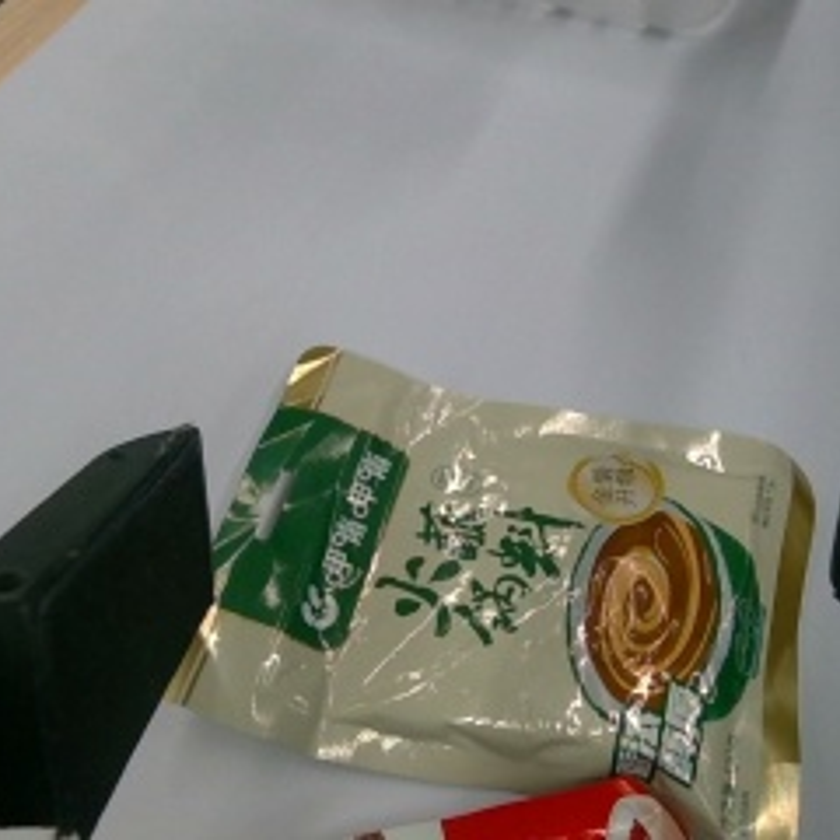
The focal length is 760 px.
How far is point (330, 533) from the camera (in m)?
0.244
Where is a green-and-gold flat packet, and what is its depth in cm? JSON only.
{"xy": [512, 586], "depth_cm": 22.9}
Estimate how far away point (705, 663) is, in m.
0.206
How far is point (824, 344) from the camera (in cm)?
27.0
